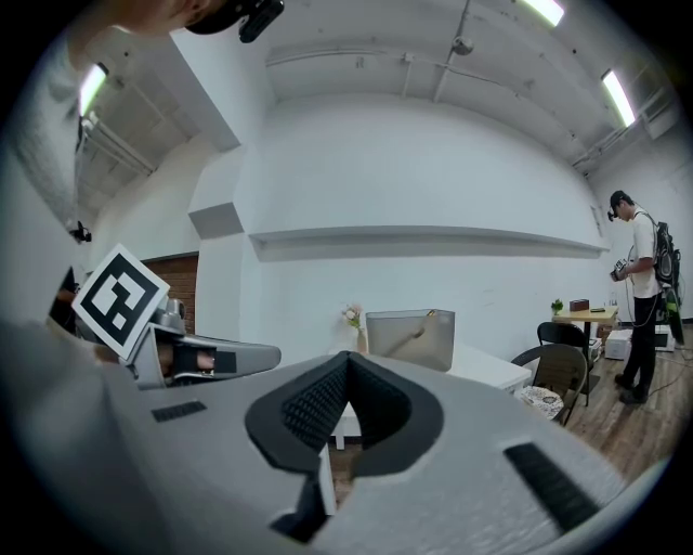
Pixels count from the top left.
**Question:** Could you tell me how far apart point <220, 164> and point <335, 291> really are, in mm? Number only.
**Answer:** 1246

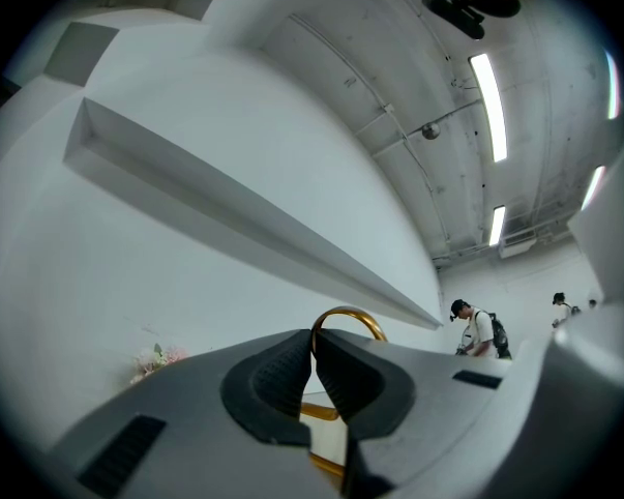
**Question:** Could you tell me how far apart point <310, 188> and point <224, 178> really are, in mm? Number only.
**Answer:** 353

